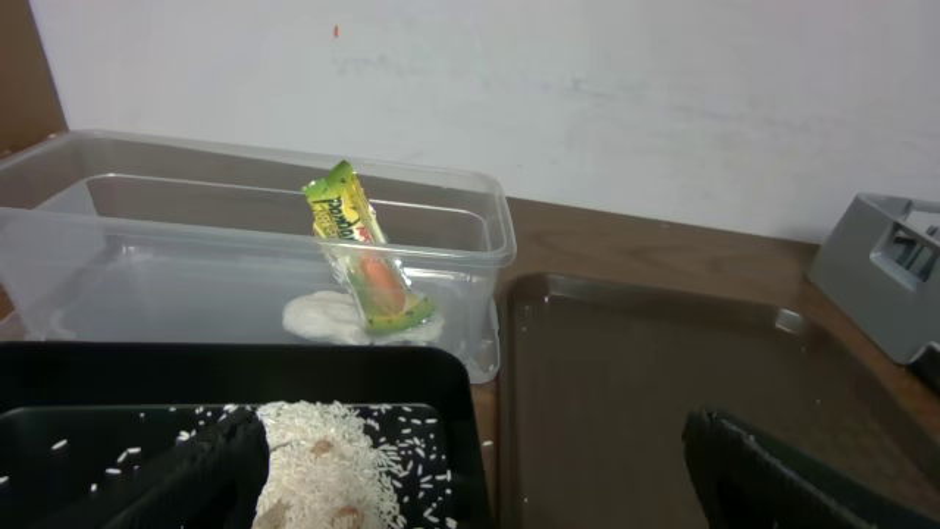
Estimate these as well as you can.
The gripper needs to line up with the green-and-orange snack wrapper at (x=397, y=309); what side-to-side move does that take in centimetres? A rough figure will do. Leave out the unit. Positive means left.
5
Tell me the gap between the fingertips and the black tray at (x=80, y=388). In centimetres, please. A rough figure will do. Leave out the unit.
28
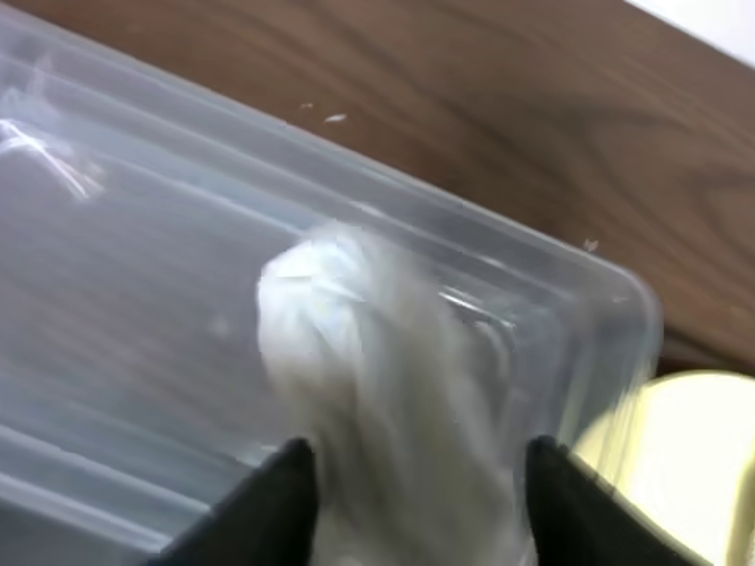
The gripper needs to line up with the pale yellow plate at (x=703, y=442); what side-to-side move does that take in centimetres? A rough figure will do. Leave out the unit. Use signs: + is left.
-15
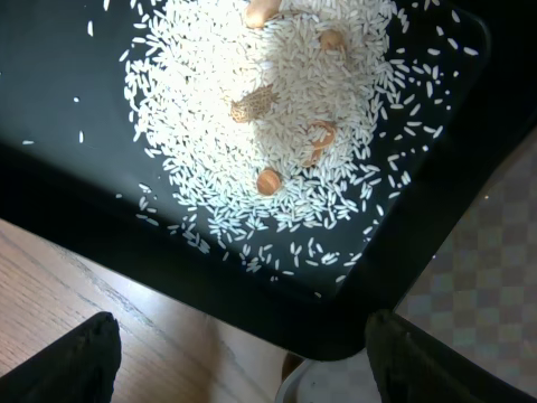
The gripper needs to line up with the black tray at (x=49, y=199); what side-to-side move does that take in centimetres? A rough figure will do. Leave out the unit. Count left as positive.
10
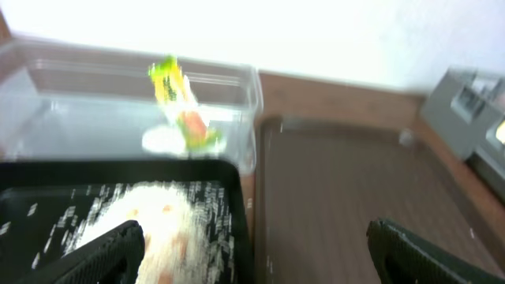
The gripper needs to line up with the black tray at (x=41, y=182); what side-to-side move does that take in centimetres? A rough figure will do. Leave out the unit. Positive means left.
24
